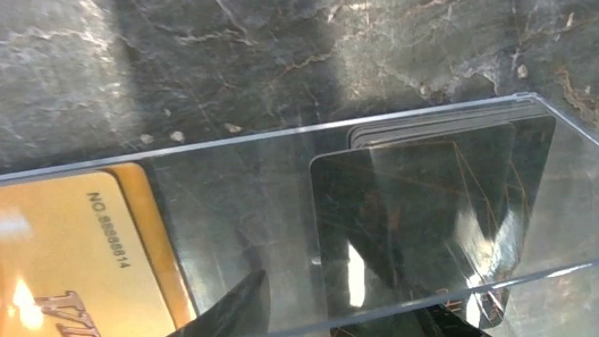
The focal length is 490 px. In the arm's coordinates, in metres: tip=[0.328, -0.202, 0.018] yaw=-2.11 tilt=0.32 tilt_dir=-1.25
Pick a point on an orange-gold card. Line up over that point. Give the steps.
Orange-gold card: at (30, 255)
Going straight down, the gripper lands at: (323, 262)
Gap right in the image ~ -0.077 m
Gap up in the image ~ 0.022 m
Image right, in the arm's axes = (cos(yaw), sin(yaw)) = (cos(-2.11), sin(-2.11)) = (-0.513, -0.858)
Image up, in the arm's axes = (-sin(yaw), cos(yaw)) = (0.858, -0.513)
Move = gap right * image right + gap up * image up = -0.077 * (-0.513, -0.858) + 0.022 * (0.858, -0.513) = (0.058, 0.055) m
New position = tip + move = (0.328, -0.202) + (0.058, 0.055) = (0.386, -0.147) m
Length of the move = sqrt(0.058**2 + 0.055**2) = 0.080 m
Lined up to begin with (within 0.02 m)? 0.080 >= 0.02, so no
